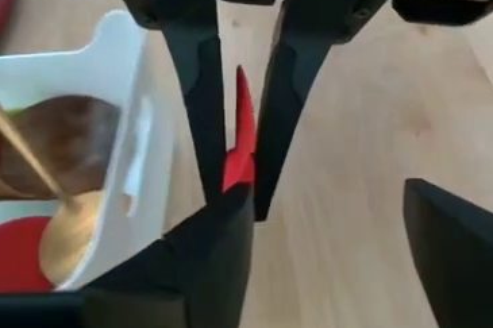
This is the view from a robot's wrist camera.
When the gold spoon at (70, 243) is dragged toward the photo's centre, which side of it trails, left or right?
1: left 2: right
1
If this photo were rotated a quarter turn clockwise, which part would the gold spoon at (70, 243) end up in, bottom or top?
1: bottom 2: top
2
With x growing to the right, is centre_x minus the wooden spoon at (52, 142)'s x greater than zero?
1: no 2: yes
2
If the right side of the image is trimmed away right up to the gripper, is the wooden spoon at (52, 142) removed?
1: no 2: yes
1
